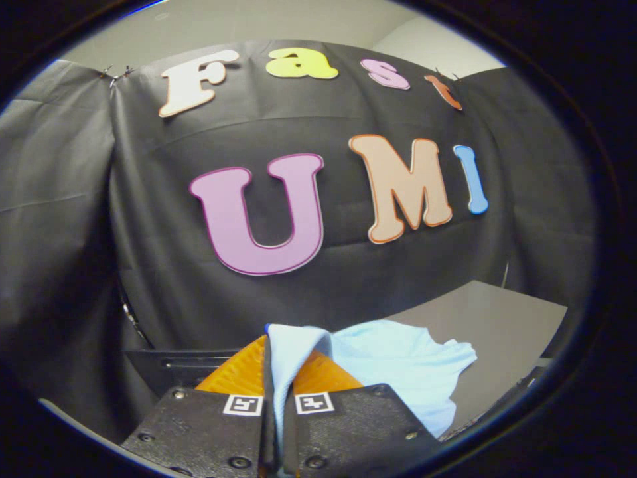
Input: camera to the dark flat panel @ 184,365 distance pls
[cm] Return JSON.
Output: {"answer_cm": 25.5}
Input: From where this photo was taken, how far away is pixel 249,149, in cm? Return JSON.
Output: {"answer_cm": 44.5}
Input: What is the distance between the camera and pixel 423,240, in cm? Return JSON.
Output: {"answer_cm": 56.5}
